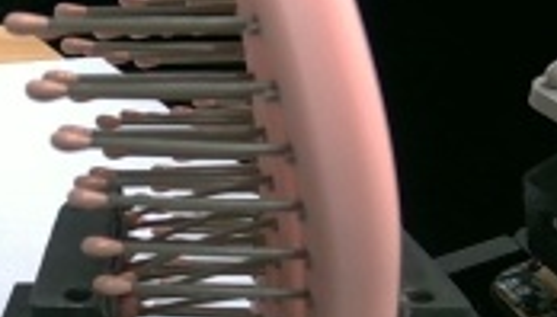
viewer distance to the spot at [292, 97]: 70 mm
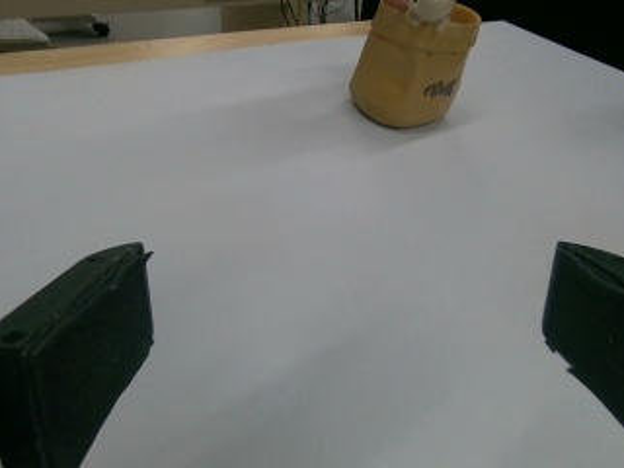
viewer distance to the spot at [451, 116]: 362 mm
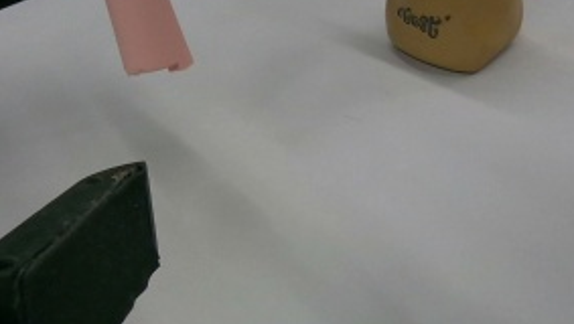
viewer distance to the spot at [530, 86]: 240 mm
